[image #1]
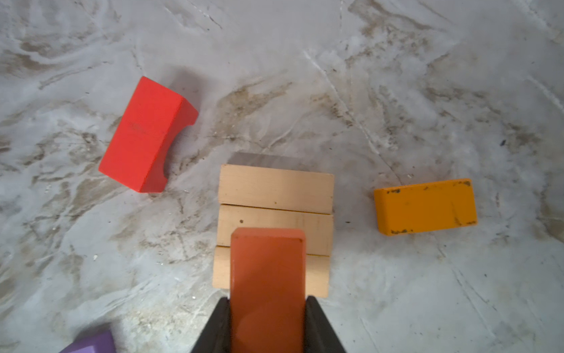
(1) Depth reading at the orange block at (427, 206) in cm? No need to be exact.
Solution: 15cm
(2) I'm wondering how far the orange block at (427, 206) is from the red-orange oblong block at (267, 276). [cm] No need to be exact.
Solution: 12cm
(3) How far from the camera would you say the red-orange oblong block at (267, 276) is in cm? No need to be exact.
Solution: 9cm
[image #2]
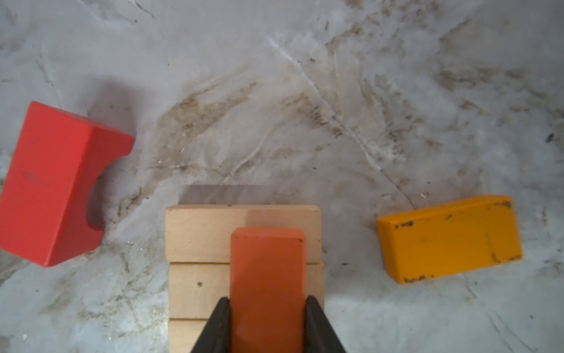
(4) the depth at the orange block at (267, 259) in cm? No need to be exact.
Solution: 9cm
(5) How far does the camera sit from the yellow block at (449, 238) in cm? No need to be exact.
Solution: 11cm
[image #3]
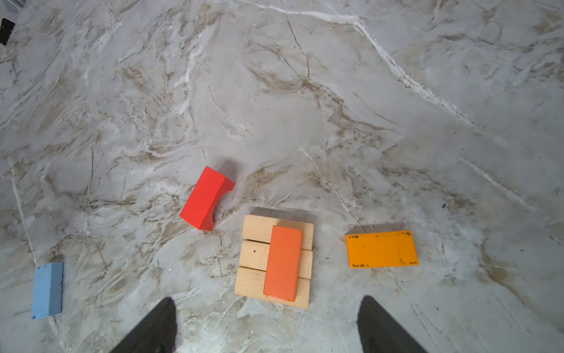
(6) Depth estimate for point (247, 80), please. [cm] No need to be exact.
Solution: 31cm
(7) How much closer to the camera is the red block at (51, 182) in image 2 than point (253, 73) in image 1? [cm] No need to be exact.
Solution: 8cm
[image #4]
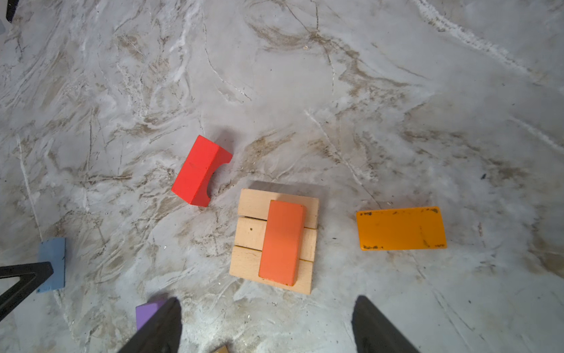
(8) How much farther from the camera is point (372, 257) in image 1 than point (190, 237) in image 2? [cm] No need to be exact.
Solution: 6cm
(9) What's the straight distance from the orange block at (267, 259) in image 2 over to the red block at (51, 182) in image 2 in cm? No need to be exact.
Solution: 9cm
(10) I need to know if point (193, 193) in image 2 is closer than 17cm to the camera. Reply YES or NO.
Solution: YES
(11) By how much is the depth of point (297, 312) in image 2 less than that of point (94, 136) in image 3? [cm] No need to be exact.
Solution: 25cm
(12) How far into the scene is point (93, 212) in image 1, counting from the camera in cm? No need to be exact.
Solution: 15cm
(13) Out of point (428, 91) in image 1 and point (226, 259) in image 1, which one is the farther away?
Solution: point (428, 91) in image 1
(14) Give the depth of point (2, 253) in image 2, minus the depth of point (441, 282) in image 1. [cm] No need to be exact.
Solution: -5cm
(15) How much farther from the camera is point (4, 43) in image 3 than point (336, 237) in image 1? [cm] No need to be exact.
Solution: 31cm
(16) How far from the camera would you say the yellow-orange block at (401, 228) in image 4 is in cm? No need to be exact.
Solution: 18cm
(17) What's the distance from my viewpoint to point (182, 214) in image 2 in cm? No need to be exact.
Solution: 10cm
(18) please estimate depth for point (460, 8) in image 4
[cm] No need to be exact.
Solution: 21cm
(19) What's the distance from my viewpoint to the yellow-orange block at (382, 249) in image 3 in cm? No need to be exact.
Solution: 21cm
